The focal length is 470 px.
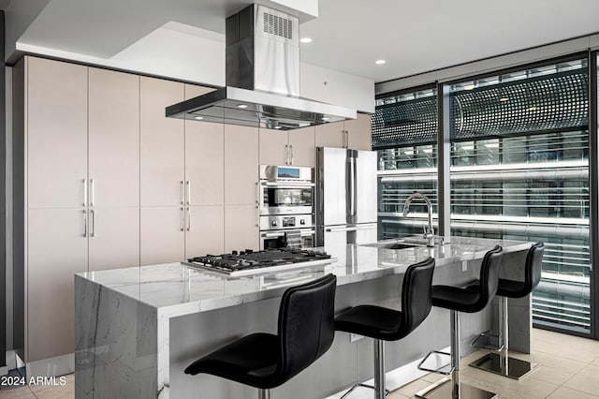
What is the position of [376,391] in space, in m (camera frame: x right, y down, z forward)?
(0.42, 1.06, 2.59)

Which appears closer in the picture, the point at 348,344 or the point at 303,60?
the point at 348,344

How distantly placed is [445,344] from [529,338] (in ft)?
2.62

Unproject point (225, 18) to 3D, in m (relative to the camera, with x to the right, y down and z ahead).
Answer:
(-0.46, -1.13, 2.94)

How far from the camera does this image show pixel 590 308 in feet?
14.4

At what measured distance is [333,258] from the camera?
9.37 feet

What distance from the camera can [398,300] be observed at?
10.8 ft

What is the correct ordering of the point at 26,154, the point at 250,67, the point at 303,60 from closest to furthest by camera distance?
1. the point at 250,67
2. the point at 26,154
3. the point at 303,60

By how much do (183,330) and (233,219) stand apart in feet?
7.94

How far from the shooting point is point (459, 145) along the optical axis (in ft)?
17.6

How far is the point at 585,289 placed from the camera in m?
4.45

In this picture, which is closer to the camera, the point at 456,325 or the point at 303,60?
the point at 456,325

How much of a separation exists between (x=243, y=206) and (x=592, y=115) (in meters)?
3.34

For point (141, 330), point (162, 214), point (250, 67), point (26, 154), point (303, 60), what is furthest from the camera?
point (303, 60)

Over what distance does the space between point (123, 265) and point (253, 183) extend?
1.46m

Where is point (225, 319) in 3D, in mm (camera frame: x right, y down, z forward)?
(-359, 580, 2275)

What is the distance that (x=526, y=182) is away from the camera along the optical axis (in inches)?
189

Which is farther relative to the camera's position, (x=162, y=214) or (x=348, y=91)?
(x=348, y=91)

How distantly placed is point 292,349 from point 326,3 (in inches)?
104

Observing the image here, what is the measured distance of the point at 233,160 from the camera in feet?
14.8

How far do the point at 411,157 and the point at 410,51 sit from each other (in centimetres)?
152

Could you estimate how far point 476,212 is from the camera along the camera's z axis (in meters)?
5.19

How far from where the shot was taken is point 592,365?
3662 millimetres
